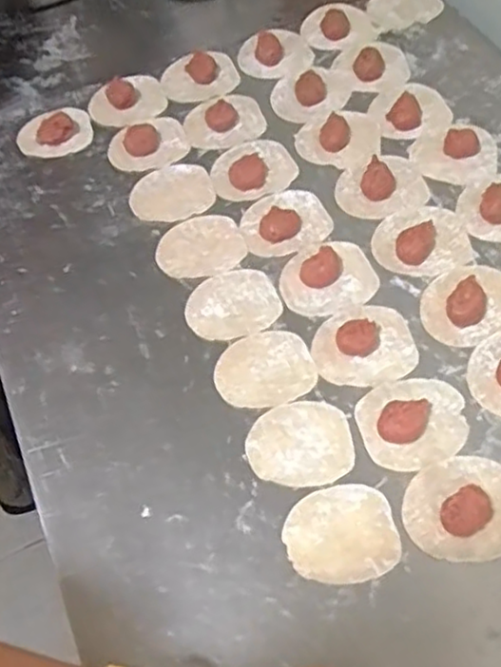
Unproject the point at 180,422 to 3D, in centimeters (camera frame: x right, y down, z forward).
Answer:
(-5.6, 7.1, 56.1)

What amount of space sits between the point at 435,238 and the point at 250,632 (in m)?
0.363

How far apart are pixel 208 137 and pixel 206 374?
27.7cm

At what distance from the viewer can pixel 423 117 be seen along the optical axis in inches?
27.53

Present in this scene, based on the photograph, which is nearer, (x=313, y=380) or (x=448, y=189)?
(x=313, y=380)

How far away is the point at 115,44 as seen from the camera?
2.716 feet

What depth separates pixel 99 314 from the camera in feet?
2.058

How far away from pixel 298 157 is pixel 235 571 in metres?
0.404

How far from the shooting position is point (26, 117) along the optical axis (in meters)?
0.767

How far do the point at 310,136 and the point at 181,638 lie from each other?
1.584 ft

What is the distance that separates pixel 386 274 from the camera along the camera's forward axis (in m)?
0.616

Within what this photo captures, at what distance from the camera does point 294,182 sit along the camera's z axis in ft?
2.229

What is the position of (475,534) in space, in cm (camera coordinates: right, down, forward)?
(15.8, 14.0, 48.7)

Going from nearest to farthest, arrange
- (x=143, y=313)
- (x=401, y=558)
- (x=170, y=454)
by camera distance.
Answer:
(x=401, y=558)
(x=170, y=454)
(x=143, y=313)

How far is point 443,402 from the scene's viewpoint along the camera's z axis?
0.543 m

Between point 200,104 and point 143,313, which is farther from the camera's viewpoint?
point 200,104

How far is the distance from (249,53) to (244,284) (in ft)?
1.002

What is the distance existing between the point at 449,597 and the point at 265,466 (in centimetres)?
15.7

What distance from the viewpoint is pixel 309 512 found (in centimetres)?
50.8

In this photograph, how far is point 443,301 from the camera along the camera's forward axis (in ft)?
1.939

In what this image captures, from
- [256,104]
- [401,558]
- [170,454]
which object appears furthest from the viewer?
[256,104]

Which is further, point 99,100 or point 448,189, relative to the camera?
point 99,100

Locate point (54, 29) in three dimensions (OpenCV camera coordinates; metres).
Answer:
(-0.230, -0.358, 0.830)
